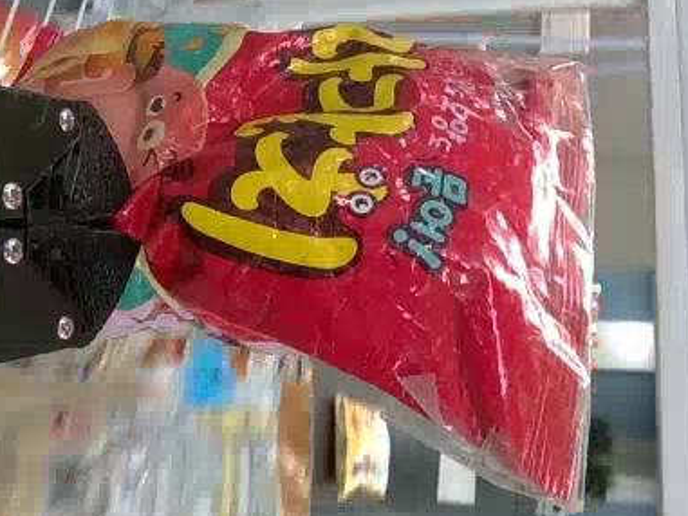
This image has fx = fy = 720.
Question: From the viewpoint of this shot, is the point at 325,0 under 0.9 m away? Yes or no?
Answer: yes

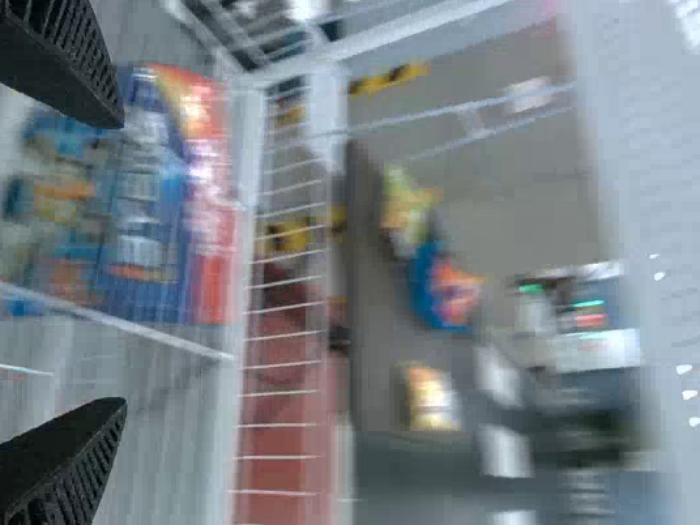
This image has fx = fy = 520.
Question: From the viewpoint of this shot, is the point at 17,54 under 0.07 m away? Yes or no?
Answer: no

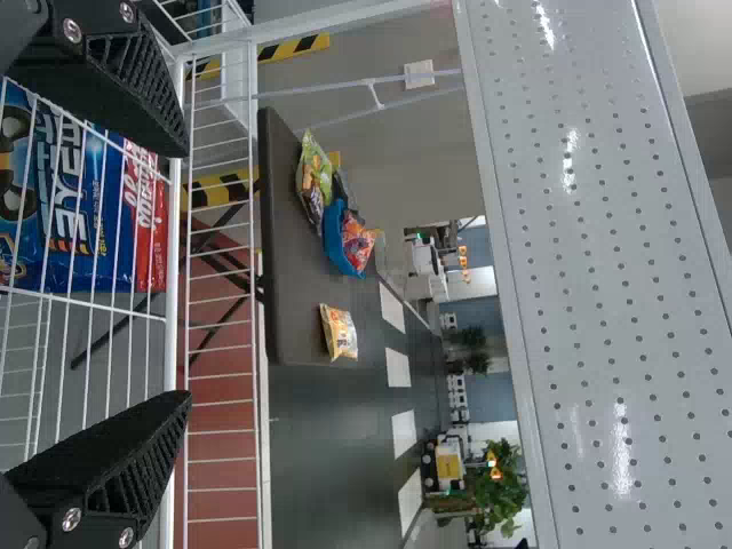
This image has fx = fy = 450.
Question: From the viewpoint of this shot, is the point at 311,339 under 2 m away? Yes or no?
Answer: yes

